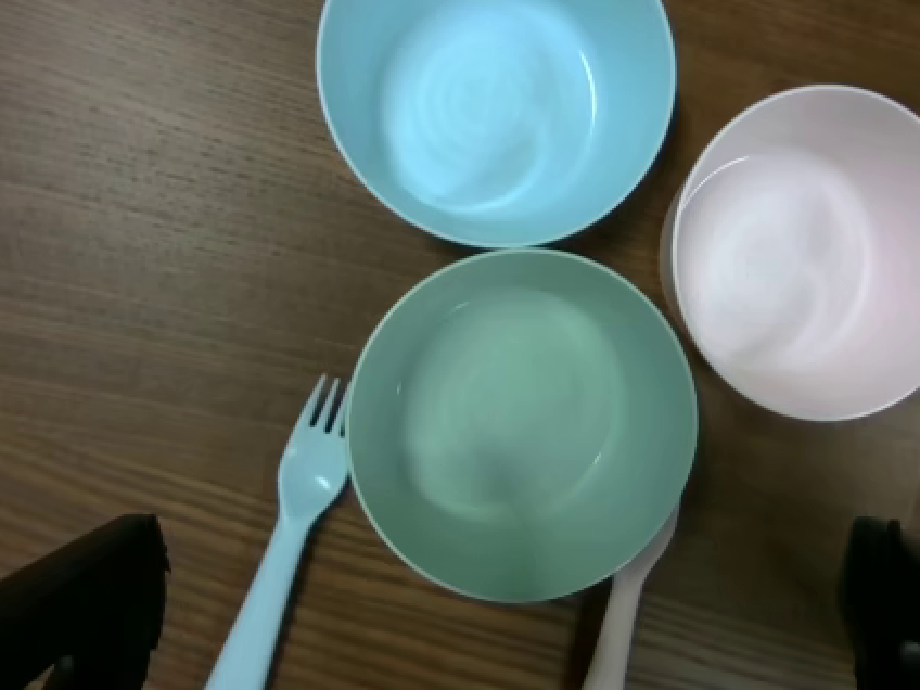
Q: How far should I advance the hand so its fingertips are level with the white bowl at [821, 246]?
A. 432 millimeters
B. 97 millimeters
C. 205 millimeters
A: C
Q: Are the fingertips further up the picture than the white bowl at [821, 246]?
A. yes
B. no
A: B
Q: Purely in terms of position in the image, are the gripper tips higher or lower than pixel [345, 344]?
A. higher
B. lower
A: B
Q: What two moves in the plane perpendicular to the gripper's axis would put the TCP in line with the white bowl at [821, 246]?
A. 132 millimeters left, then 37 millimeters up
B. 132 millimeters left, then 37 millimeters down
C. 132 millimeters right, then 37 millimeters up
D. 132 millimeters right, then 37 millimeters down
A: D
